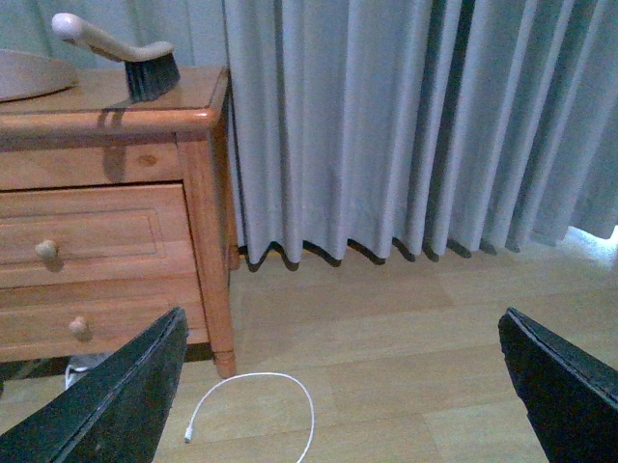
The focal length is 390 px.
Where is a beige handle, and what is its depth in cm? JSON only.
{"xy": [78, 327], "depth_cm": 55.8}
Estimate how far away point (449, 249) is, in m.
1.150
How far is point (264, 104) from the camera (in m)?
0.813
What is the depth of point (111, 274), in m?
0.543
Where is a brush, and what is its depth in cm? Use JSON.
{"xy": [151, 68], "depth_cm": 51.4}
